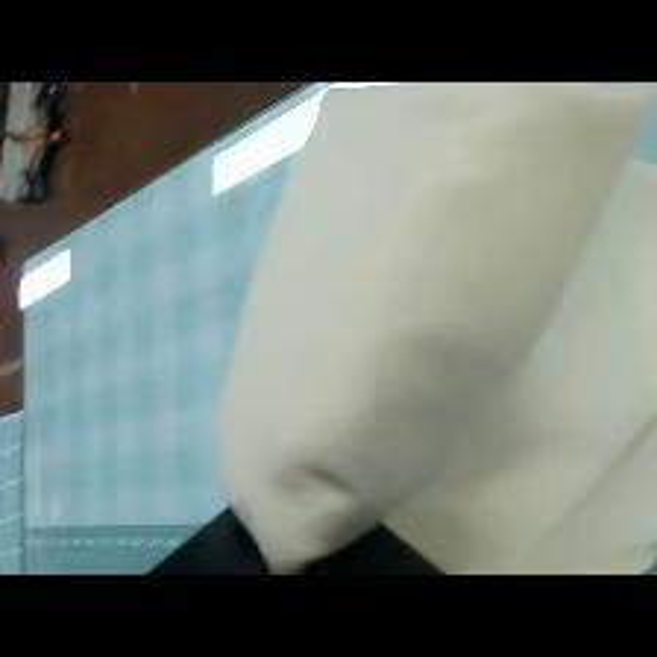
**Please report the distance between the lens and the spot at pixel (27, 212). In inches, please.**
The camera is 105.9in from the spot at pixel (27, 212).

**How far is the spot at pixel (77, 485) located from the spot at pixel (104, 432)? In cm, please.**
~9.3cm

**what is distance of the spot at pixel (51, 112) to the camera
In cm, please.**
The spot at pixel (51, 112) sits about 257.4cm away.

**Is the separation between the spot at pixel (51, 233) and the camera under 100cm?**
No.

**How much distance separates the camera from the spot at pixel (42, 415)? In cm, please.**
Depth: 92.5cm.

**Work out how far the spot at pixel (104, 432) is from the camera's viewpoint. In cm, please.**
81.3cm.

